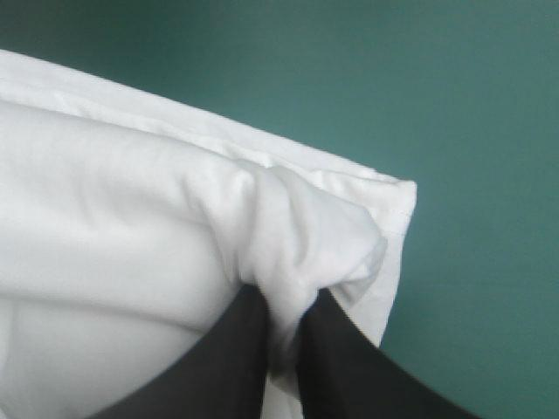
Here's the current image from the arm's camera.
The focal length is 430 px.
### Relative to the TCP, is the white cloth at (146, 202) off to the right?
No

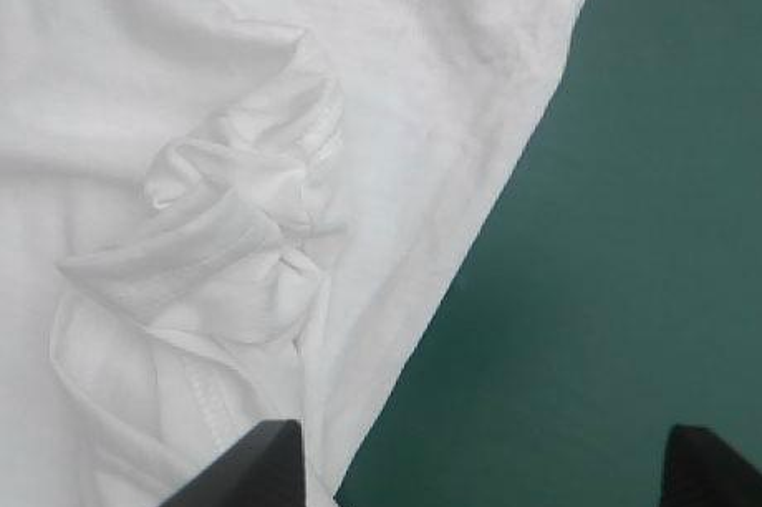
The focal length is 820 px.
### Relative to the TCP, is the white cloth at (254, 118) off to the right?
No

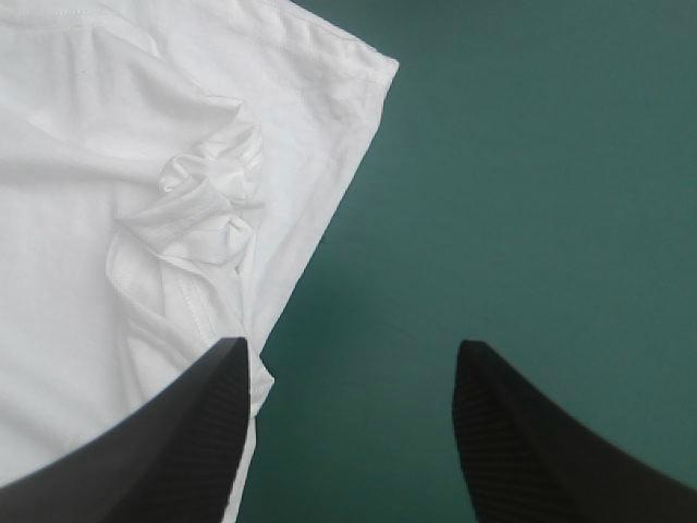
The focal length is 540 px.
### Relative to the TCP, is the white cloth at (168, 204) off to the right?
No

